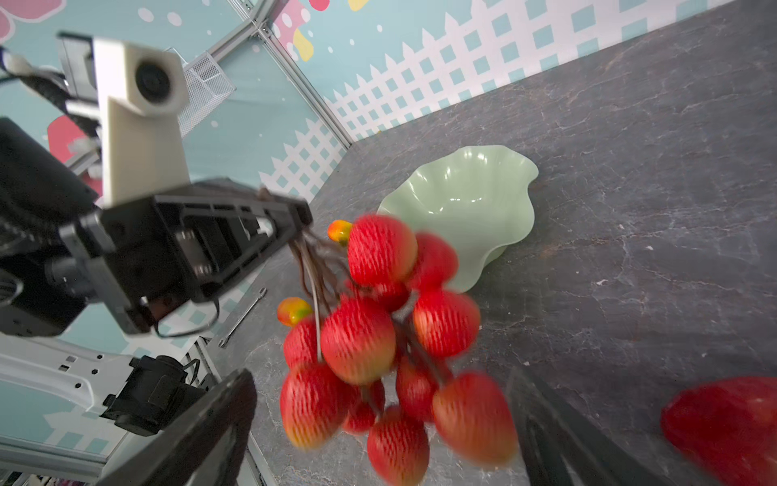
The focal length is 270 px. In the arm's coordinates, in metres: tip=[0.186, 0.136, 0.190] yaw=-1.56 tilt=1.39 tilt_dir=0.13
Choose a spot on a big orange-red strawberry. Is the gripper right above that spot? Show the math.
Big orange-red strawberry: pixel (446, 314)
Where the gripper would land: (447, 432)
Gap right in the image ~ 0.017 m
Gap up in the image ~ 0.042 m
Image right, in the arm's axes = (cos(yaw), sin(yaw)) = (cos(-1.56), sin(-1.56)) = (0.011, -1.000)
Image up, in the arm's axes = (-sin(yaw), cos(yaw)) = (1.000, 0.011)
Move = gap right * image right + gap up * image up = 0.017 * (0.011, -1.000) + 0.042 * (1.000, 0.011) = (0.042, -0.017) m
Goal = tip + move = (0.186, 0.136) + (0.042, -0.017) = (0.228, 0.119) m
Distance to move = sqrt(0.042**2 + (-0.017)**2) = 0.045 m
Lined up (within 0.02 m)? 0.045 >= 0.02, so no
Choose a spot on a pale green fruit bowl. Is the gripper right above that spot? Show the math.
Pale green fruit bowl: pixel (462, 198)
Where the gripper would land: (447, 432)
Gap right in the image ~ 0.035 m
Gap up in the image ~ 0.298 m
Image right, in the arm's axes = (cos(yaw), sin(yaw)) = (cos(-1.56), sin(-1.56)) = (0.011, -1.000)
Image up, in the arm's axes = (-sin(yaw), cos(yaw)) = (1.000, 0.011)
Move = gap right * image right + gap up * image up = 0.035 * (0.011, -1.000) + 0.298 * (1.000, 0.011) = (0.298, -0.032) m
Goal = tip + move = (0.186, 0.136) + (0.298, -0.032) = (0.484, 0.104) m
Distance to move = sqrt(0.298**2 + (-0.032)**2) = 0.300 m
Lined up (within 0.02 m)? 0.300 >= 0.02, so no
